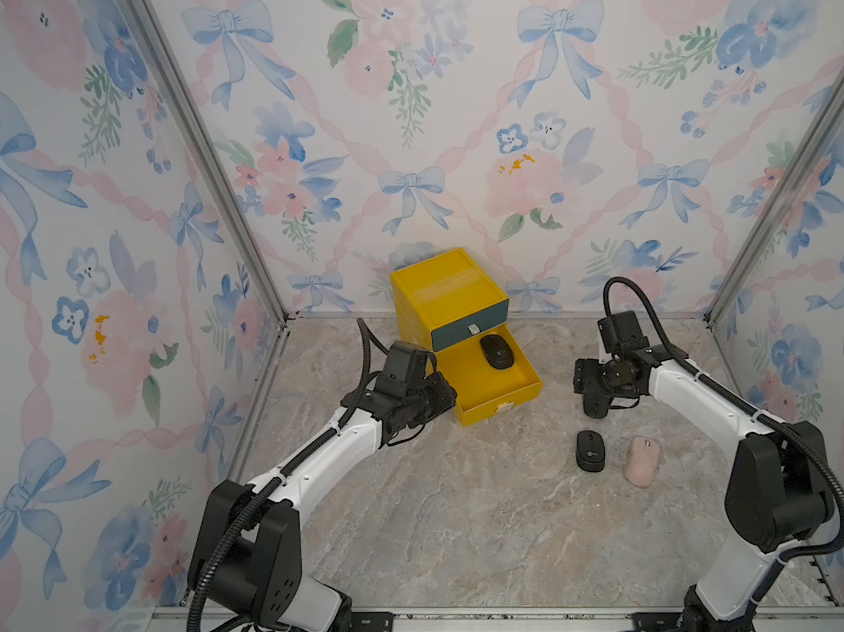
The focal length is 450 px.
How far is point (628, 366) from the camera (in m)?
0.688
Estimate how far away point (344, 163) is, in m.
0.954
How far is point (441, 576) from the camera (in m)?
0.825
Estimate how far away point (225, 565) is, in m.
0.449
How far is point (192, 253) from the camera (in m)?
0.898
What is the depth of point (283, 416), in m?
1.038
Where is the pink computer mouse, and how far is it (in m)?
(641, 461), 0.942 m
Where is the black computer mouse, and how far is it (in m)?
(591, 444), 0.967 m
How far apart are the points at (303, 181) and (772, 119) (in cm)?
94.7
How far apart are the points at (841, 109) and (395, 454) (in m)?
1.075
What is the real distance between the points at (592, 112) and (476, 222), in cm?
33.1
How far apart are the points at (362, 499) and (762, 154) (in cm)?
107.8
